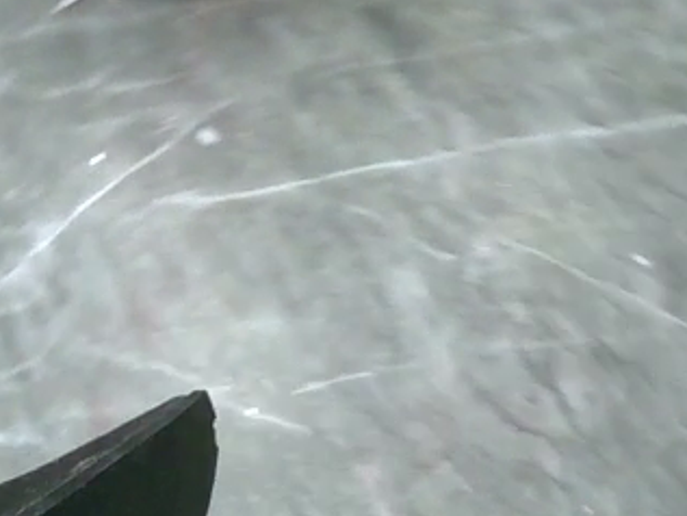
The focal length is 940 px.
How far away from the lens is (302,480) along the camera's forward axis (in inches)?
13.28

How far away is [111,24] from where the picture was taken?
1.320 feet

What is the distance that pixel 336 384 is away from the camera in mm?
341

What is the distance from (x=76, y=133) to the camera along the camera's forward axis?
0.396 metres

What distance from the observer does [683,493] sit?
296 mm

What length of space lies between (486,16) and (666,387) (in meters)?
0.153

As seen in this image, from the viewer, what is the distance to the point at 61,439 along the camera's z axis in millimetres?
369

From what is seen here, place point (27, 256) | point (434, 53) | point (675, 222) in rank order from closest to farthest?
point (675, 222) < point (434, 53) < point (27, 256)

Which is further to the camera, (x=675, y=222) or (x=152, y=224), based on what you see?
(x=152, y=224)

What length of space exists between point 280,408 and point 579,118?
15.1 cm

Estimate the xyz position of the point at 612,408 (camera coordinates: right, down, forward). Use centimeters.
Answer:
(9.2, 5.1, 30.9)

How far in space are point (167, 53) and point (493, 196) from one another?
0.475ft

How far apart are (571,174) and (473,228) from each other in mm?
40

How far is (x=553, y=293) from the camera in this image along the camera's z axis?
324mm

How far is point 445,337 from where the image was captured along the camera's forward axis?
13.09 inches

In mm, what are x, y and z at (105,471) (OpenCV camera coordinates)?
(-27, 25, 116)

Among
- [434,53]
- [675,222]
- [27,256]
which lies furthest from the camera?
[27,256]

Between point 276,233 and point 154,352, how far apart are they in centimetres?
6.3

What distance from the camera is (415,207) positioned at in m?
0.346

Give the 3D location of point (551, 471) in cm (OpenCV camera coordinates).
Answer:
(7.1, 7.3, 31.1)
